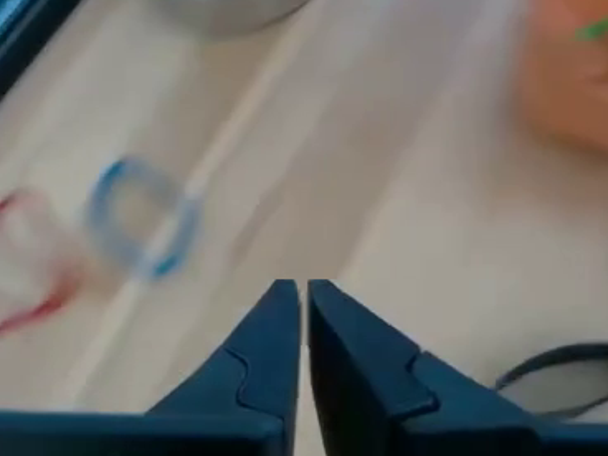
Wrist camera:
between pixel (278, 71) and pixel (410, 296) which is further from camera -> pixel (278, 71)
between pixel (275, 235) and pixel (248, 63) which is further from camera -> pixel (248, 63)
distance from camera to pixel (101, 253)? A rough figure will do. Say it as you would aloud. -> two hundred sixty-one millimetres
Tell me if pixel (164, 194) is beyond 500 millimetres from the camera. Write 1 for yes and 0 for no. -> 0
